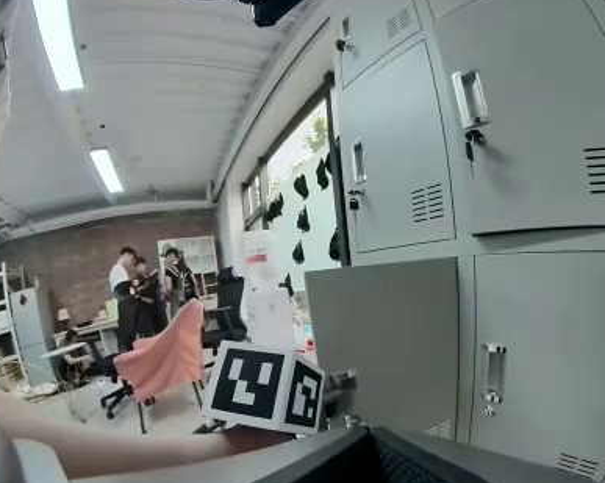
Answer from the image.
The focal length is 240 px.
The point at x=526, y=280 lies at roughly 0.228 metres from the camera.
Seen from the camera, the point at x=565, y=441 lies at a depth of 0.117 metres.
Of the point at x=283, y=310 and the point at x=365, y=214, nearest the camera position is the point at x=365, y=214.
The depth of the point at x=307, y=143 is 2.436 metres.
The vector from the point at x=560, y=291 to the point at x=526, y=280 has a length of 0.050 metres.
Taking depth into account, the point at x=365, y=214 and the point at x=224, y=432 are 0.490 metres apart.
